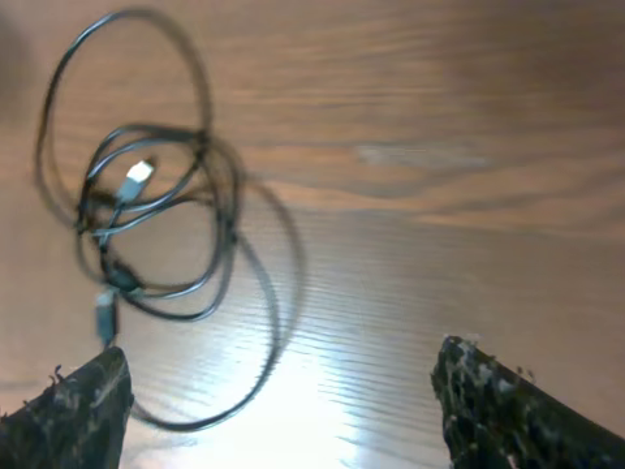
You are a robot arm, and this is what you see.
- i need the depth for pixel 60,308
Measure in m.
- 0.358 metres
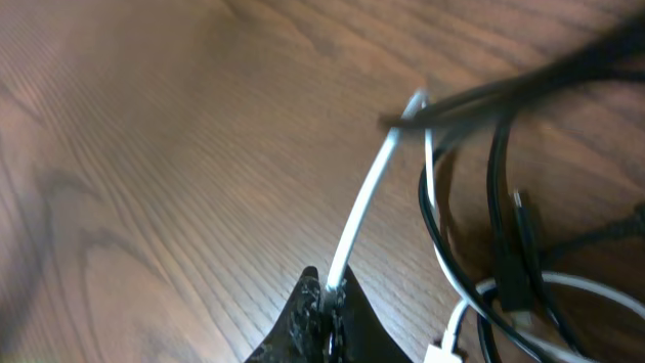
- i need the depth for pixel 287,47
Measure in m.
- 0.226 metres
